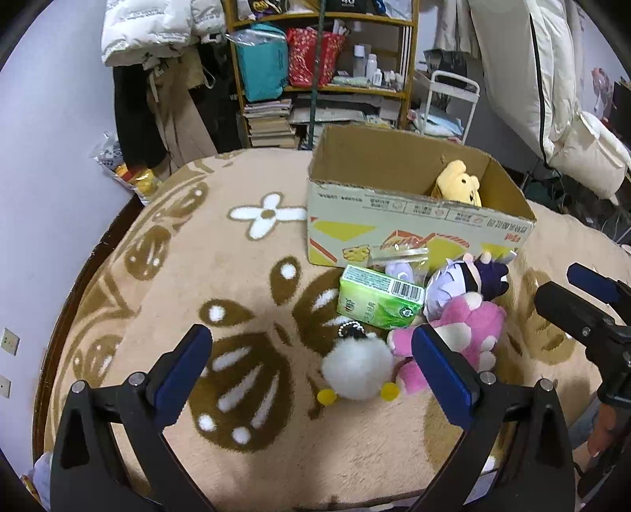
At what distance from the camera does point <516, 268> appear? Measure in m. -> 0.272 m
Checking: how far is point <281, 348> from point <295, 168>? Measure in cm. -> 30.8 cm
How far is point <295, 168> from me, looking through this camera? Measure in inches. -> 16.1 in
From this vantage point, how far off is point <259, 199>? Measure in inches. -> 14.0 in
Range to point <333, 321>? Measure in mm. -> 242 mm
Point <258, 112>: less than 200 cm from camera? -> Yes
